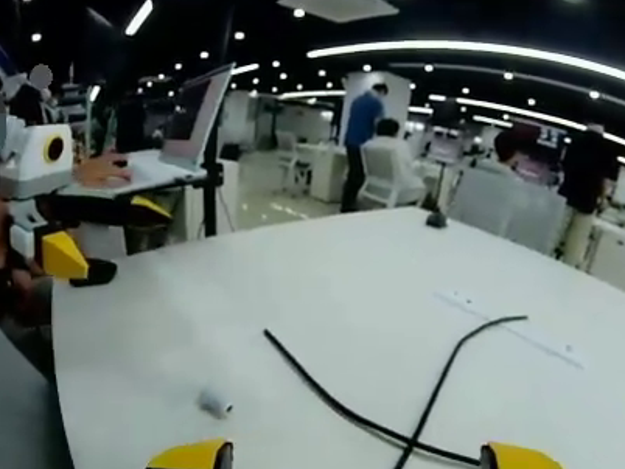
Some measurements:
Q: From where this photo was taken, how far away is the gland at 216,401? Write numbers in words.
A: twenty-eight centimetres
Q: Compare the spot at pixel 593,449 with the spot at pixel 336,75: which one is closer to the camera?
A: the spot at pixel 593,449
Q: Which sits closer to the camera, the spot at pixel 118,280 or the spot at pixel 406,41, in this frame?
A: the spot at pixel 118,280
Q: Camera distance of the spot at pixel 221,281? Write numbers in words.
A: fifty-three centimetres
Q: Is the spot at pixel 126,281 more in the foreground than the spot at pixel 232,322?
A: no
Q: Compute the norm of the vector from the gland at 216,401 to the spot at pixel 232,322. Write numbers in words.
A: fifteen centimetres
